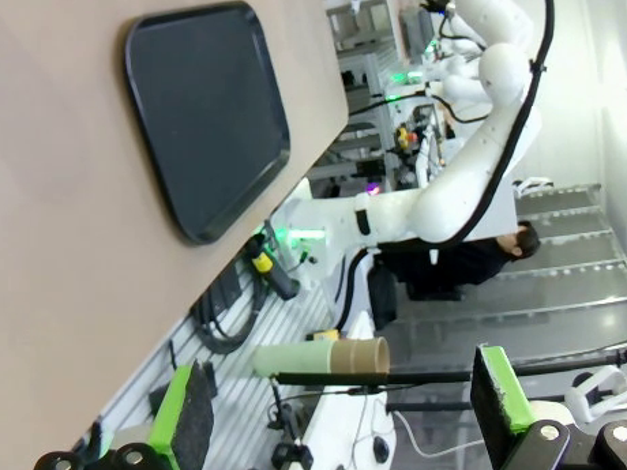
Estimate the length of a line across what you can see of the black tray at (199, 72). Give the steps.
Actual size ≈ 26.6 cm
Edge pixels: (182, 11), (238, 217)
Apparent size = √((238 - 182)² + (217 - 11)²) = 213 px
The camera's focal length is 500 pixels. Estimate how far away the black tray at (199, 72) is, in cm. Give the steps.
Depth = focal length · actual size / apparent size = 500 · 26.6 / 213 = 62.4 cm
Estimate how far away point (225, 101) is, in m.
0.645
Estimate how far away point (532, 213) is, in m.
4.921
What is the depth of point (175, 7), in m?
0.555
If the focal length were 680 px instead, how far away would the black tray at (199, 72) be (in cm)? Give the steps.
Depth = focal length · actual size / apparent size = 680 · 26.6 / 213 = 84.9 cm
